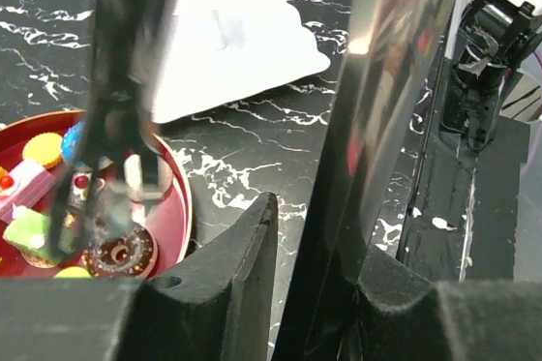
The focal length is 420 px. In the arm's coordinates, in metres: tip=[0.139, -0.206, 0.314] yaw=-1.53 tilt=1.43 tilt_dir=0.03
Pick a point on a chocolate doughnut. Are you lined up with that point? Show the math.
Chocolate doughnut: pixel (119, 255)
Spot straight below the gripper: (281, 337)
Gap right in the image ≈ -0.164 m
Gap up in the image ≈ 0.071 m
Image right, in the arm's axes = (cos(yaw), sin(yaw)) = (cos(-1.53), sin(-1.53)) = (0.041, -0.999)
Image up, in the arm's axes = (-sin(yaw), cos(yaw)) = (0.999, 0.041)
Move = gap right × image right + gap up × image up = -0.164 × (0.041, -0.999) + 0.071 × (0.999, 0.041) = (0.064, 0.167) m
New position = tip + move = (0.139, -0.206) + (0.064, 0.167) = (0.203, -0.039) m
Distance to move = √(0.064² + 0.167²) = 0.179 m
Lined up (within 0.02 m)? 0.179 ≥ 0.02, so no
